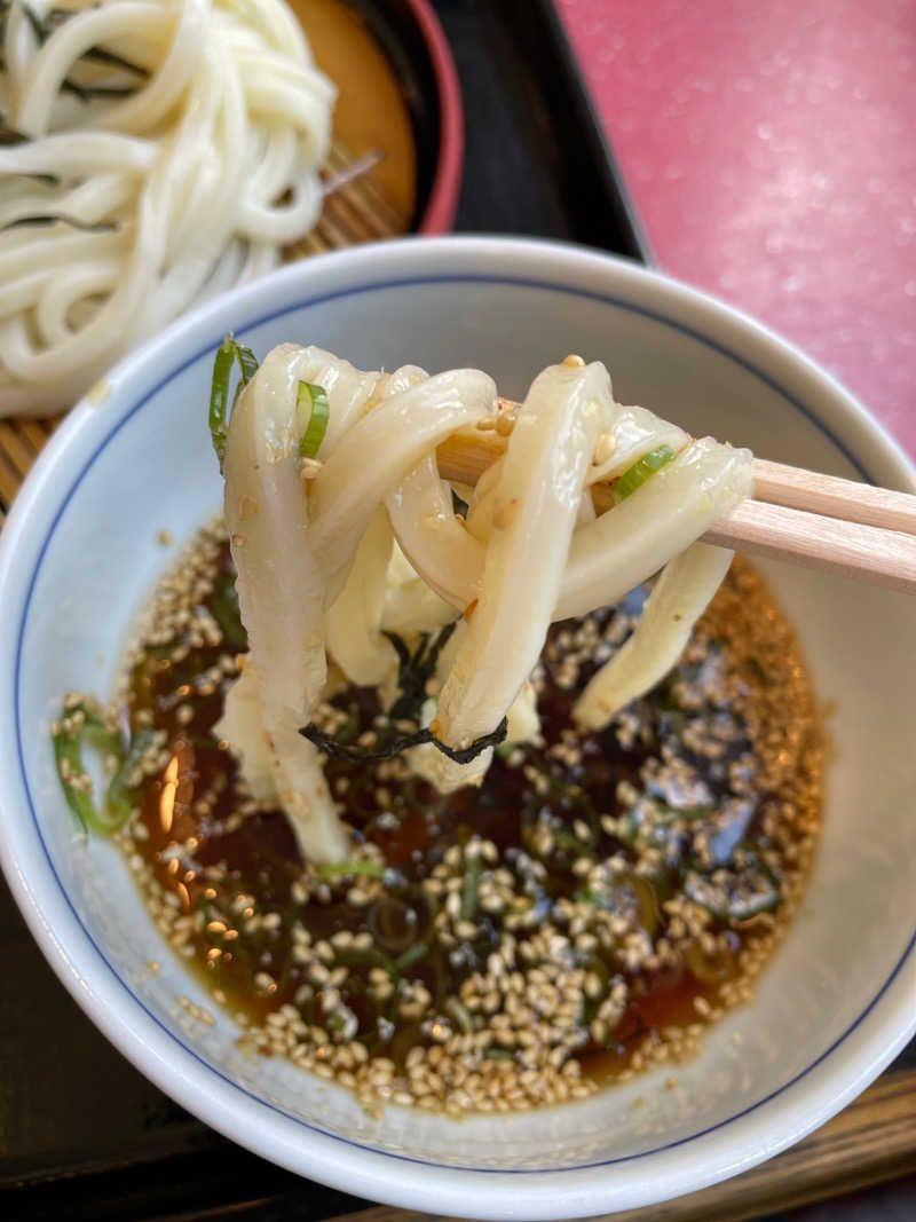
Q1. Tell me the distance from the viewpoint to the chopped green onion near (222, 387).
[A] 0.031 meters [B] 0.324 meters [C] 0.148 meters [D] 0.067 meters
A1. [C]

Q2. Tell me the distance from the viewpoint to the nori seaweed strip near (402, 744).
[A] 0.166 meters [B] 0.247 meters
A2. [A]

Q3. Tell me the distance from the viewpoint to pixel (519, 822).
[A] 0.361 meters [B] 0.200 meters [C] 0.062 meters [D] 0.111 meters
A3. [B]

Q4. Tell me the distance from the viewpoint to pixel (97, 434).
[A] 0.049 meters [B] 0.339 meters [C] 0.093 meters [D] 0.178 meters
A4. [D]

